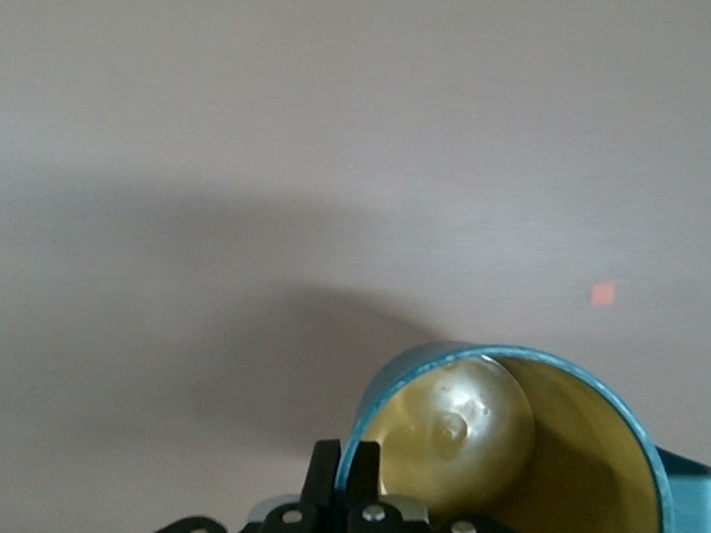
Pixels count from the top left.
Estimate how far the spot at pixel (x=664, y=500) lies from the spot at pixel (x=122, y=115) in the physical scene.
Around 259 mm.
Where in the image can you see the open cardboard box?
No open cardboard box in this image.
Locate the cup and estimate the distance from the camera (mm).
(x=526, y=473), 203 mm
